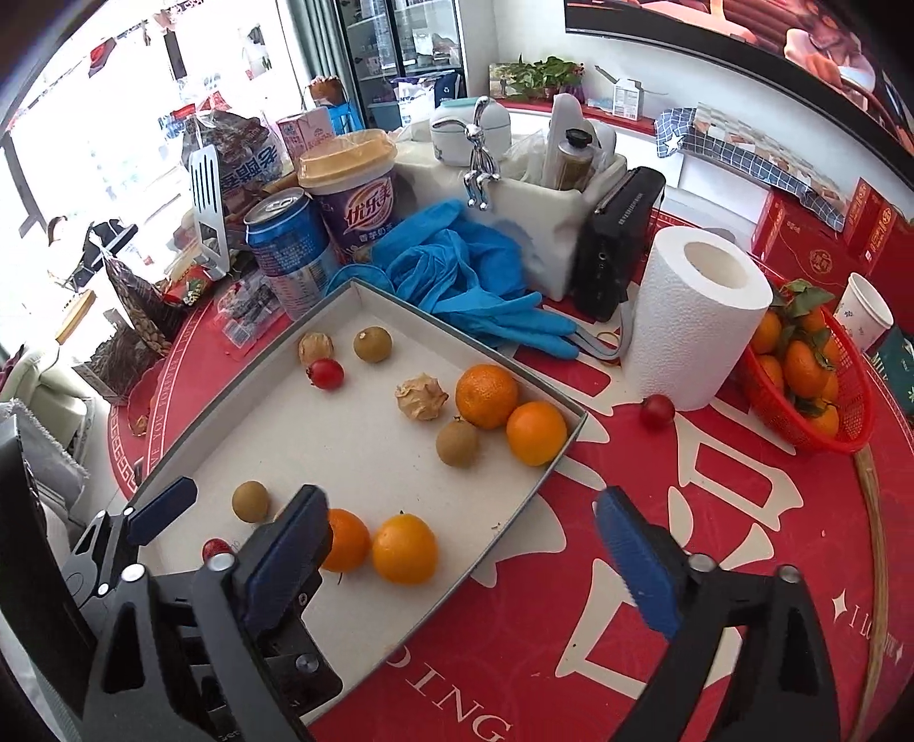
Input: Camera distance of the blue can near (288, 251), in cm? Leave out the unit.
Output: 22.6
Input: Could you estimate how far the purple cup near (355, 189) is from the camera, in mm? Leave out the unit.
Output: 222
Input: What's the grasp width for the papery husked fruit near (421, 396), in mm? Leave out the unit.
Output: 28
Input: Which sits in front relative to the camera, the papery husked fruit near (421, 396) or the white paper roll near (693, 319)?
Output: white paper roll
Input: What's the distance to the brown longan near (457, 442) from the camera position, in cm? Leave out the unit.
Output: 18.8
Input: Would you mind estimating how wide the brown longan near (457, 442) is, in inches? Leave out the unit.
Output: 1.0
